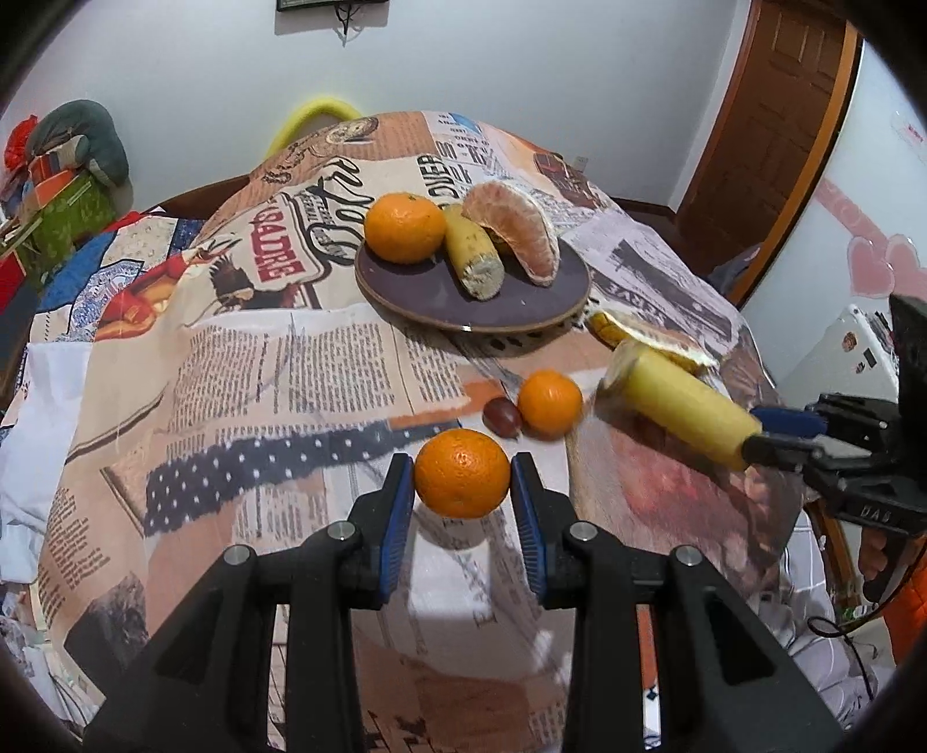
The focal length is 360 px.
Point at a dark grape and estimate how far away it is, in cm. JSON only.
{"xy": [502, 415], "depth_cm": 19.6}
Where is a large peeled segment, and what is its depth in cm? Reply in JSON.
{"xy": [516, 232], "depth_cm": 27.1}
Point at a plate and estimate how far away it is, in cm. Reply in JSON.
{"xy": [406, 287], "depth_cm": 26.7}
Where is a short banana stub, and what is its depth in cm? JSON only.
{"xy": [473, 252], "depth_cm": 25.3}
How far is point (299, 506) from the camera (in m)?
0.15
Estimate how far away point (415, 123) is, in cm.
50.9
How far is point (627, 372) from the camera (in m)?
0.19
